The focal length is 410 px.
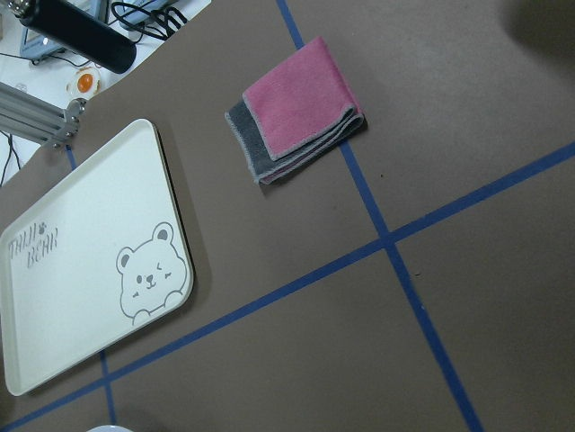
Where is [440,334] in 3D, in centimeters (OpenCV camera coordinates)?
(12.3, 9.6, 33.3)

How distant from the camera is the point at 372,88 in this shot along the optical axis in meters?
0.410

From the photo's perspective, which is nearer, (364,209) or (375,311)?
(375,311)

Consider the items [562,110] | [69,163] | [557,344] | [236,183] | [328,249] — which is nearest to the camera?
[557,344]

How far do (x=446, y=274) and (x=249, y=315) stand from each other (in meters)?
0.198

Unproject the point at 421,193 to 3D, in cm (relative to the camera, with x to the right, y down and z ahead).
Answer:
(11.8, -1.8, 36.4)

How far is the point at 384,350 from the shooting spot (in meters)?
0.352

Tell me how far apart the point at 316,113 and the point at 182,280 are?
0.787 feet

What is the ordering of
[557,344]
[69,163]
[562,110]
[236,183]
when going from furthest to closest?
[69,163] → [236,183] → [562,110] → [557,344]

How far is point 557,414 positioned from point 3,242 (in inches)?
31.00

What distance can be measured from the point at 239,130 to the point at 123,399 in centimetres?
34.4

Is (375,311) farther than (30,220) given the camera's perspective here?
No

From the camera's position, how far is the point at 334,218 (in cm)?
40.1

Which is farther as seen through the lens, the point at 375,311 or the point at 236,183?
the point at 236,183

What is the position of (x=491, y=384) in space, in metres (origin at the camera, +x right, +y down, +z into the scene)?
(0.152, 0.127, 0.308)

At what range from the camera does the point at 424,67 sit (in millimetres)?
387

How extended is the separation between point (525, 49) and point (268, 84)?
247 mm

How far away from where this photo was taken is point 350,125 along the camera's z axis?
410 mm

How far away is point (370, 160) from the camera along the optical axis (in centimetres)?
39.5

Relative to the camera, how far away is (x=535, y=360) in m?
0.298

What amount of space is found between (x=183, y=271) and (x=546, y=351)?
359 mm

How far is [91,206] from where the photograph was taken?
59.7 cm

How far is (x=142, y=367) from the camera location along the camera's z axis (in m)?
0.487
